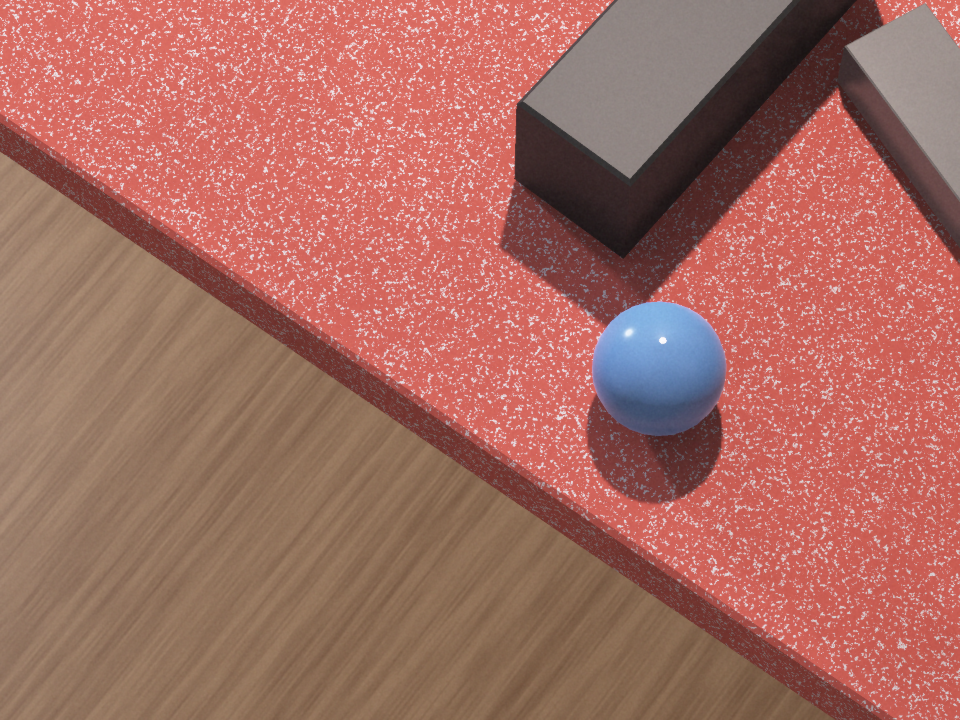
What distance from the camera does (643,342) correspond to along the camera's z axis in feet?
3.35

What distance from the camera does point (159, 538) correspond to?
202.8 centimetres

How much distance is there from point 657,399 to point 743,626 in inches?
3.04

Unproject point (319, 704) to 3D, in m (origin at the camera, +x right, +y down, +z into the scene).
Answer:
(-0.098, 0.210, 1.984)

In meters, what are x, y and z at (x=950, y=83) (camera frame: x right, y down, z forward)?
(0.156, -0.091, 1.078)

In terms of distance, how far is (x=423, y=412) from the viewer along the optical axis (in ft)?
3.48

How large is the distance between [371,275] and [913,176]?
18.4cm

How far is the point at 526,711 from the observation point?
1983 mm

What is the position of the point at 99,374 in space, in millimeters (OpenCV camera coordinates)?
(-242, 9, 2074)

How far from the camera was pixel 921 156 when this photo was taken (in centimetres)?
107.1

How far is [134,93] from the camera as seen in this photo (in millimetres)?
1104

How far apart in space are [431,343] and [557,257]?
52 mm

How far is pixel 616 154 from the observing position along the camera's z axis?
1.03 m

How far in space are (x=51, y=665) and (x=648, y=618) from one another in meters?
0.37

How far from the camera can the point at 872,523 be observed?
1040 mm

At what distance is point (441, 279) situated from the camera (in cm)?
107.6

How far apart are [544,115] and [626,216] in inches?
1.68

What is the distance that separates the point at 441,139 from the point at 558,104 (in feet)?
0.23
